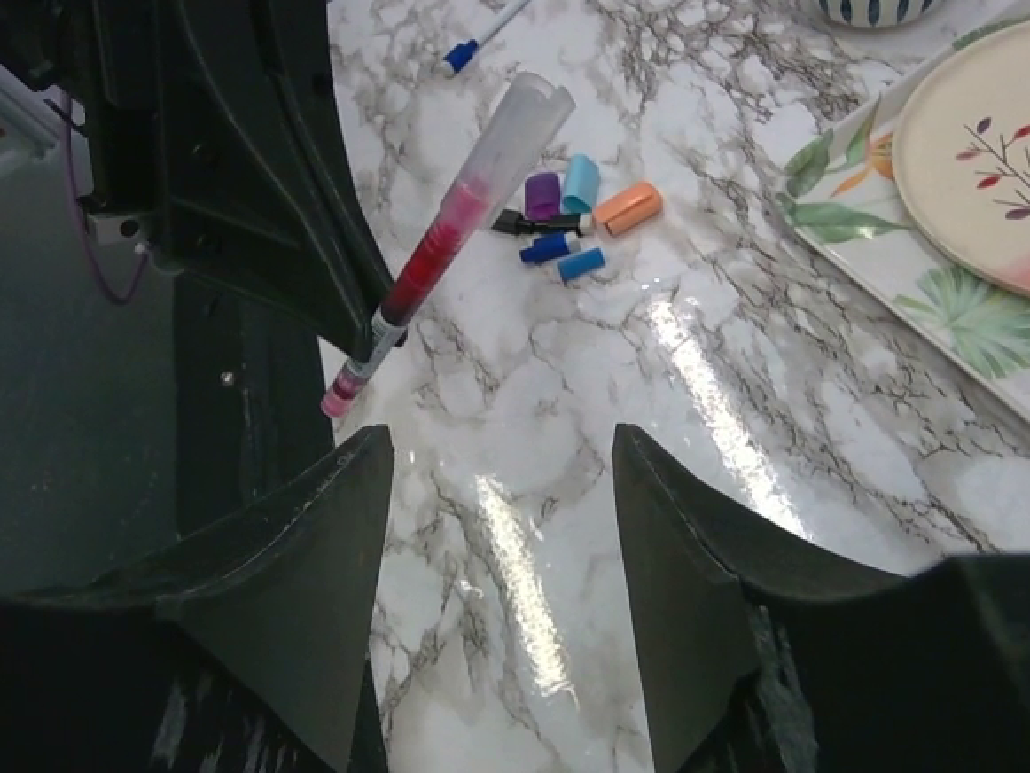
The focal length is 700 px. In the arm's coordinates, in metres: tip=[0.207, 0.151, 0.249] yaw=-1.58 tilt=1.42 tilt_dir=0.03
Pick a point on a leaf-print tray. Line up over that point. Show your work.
Leaf-print tray: pixel (1027, 348)
Spot straight below the gripper: (664, 627)
Error right in the image ≈ 0.197 m
Error up in the image ≈ 0.116 m
Image right, in the arm's axes = (cos(yaw), sin(yaw)) = (cos(-1.58), sin(-1.58)) = (-0.009, -1.000)
Image up, in the arm's axes = (-sin(yaw), cos(yaw)) = (1.000, -0.009)
Move = error right × image right + error up × image up = 0.197 × (-0.009, -1.000) + 0.116 × (1.000, -0.009) = (0.114, -0.198) m
Target = tip + move = (0.207, 0.151) + (0.114, -0.198) = (0.321, -0.047) m
Length of the move = √(0.114² + (-0.198)²) = 0.228 m
Lined up before moving (within 0.02 m)? 0.228 ≥ 0.02, so no
